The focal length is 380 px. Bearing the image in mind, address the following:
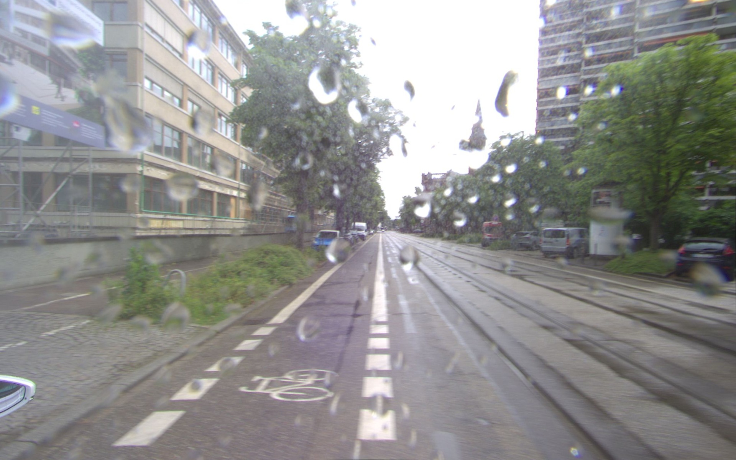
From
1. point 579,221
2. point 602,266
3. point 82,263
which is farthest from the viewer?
point 579,221

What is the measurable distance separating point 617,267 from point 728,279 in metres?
3.44

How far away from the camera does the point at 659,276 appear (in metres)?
13.7

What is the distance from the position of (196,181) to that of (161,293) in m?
29.6

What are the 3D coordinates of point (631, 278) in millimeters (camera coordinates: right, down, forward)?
(9943, 1495, 14245)

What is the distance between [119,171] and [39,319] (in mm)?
23813

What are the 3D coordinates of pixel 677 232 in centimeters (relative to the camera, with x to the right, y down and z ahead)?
(1907, -29, 2324)

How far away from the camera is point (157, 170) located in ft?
89.7

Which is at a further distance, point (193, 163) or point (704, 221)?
point (193, 163)

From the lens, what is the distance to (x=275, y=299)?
8463 millimetres

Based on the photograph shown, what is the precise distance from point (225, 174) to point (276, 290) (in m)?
37.7

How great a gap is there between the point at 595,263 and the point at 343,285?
1415 centimetres

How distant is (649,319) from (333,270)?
30.8 ft

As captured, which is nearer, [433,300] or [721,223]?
[433,300]

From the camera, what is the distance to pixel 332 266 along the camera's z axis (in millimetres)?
15465

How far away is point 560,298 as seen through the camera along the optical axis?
871 cm

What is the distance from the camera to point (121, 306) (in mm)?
6151

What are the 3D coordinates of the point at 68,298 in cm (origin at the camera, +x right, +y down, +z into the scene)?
(-553, 110, 695)

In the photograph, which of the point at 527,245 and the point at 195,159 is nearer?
the point at 527,245

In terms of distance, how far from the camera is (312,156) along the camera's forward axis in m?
15.0

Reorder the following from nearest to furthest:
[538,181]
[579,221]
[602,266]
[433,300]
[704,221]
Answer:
1. [433,300]
2. [602,266]
3. [704,221]
4. [538,181]
5. [579,221]

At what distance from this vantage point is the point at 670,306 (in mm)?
8060

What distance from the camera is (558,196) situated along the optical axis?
33.2 meters
